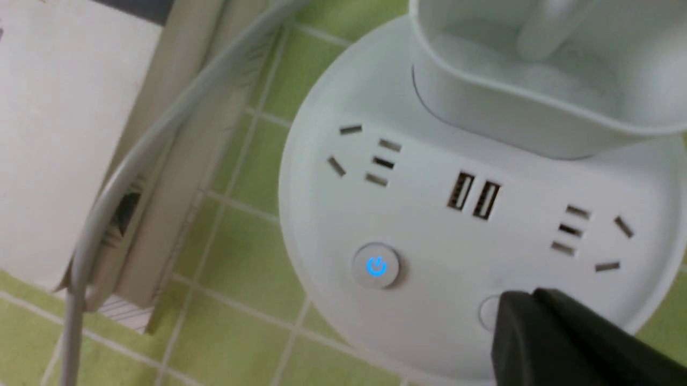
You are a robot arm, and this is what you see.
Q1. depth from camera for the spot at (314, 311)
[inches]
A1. Approximately 7.8 in.

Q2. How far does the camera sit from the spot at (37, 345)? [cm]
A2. Approximately 21.6 cm.

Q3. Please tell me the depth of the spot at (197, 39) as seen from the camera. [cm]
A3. Approximately 18.4 cm.

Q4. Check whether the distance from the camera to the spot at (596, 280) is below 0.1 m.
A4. No.

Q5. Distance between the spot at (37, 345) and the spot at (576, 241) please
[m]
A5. Approximately 0.225 m.

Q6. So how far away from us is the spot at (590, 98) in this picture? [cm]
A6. Approximately 15.4 cm.

